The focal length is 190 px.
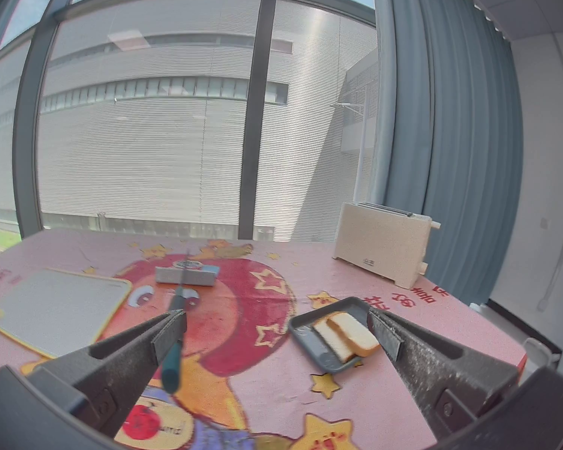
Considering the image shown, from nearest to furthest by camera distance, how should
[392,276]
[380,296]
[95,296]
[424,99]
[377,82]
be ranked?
[95,296] < [380,296] < [392,276] < [424,99] < [377,82]

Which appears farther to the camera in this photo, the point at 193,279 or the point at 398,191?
the point at 398,191

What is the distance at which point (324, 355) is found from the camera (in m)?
0.22

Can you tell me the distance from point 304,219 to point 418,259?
63.7 centimetres

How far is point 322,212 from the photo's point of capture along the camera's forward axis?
98.7 cm

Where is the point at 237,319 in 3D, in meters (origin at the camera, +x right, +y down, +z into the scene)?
(-0.066, 0.145, 0.279)

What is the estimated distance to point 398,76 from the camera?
0.67 m

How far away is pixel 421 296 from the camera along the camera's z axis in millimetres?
372

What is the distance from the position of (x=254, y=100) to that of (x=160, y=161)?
52.1 centimetres

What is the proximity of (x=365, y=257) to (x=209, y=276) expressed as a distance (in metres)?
0.37

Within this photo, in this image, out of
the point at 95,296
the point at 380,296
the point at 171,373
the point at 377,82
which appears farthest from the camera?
the point at 377,82

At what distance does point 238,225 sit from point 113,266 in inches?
22.67

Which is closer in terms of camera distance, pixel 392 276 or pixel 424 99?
pixel 392 276

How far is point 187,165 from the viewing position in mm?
835

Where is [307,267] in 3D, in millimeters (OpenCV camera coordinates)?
(65, 105, 480)

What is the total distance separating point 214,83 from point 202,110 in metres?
0.14

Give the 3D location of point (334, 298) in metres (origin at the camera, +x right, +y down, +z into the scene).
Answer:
(0.103, 0.141, 0.361)

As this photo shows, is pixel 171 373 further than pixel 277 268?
No

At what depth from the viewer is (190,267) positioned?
1.327ft

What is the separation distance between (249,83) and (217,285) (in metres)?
0.80

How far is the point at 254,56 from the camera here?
0.67m

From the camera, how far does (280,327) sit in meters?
0.28

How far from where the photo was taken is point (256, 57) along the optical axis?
669 millimetres
